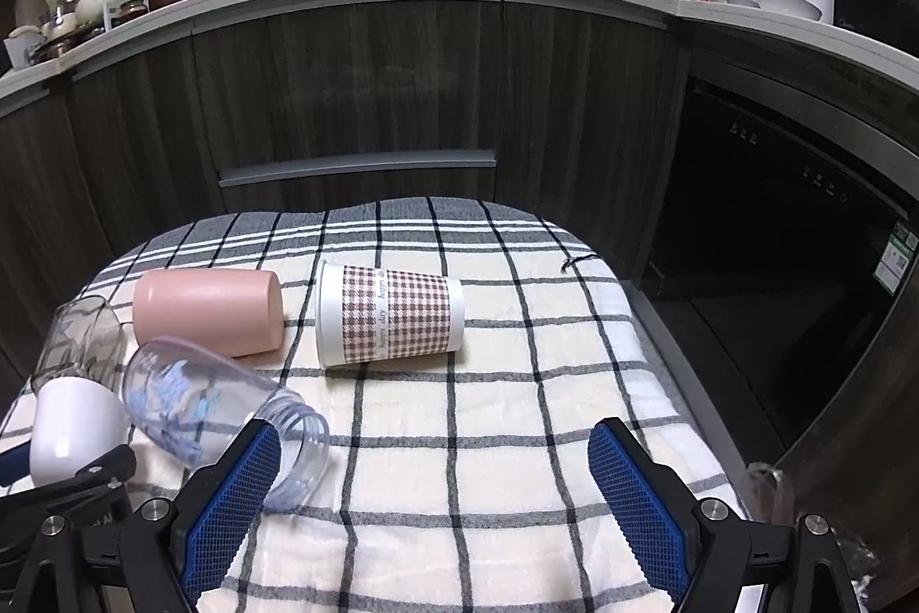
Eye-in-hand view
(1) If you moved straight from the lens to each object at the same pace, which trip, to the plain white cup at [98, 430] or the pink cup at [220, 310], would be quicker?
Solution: the plain white cup
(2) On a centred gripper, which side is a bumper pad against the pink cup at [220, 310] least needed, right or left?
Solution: right
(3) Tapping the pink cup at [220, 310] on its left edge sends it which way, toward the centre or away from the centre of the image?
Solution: toward the centre
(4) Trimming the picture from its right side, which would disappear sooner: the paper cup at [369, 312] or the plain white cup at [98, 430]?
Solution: the paper cup
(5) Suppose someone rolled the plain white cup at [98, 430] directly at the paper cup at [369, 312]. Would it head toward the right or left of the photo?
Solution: right
